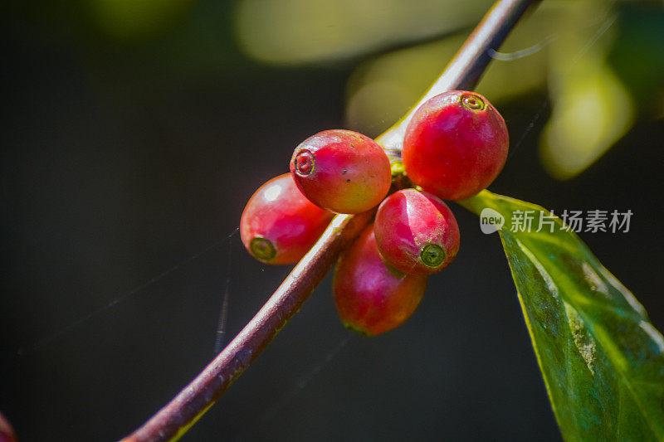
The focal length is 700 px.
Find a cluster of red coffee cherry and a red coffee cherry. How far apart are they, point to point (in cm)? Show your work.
Cluster of red coffee cherry: at (402, 218), depth ≈ 9.5 cm
Red coffee cherry: at (373, 289), depth ≈ 10.5 cm
Gap across the image ≈ 1.1 cm
Depth gap = 10.5 - 9.5 = 1.0 cm
Distance = √(gap across the image² + depth gap²) = √(1.1² + 1.0²) = 1.5 cm
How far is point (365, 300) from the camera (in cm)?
10.6
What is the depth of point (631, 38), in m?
0.150
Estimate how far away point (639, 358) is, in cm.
10.5
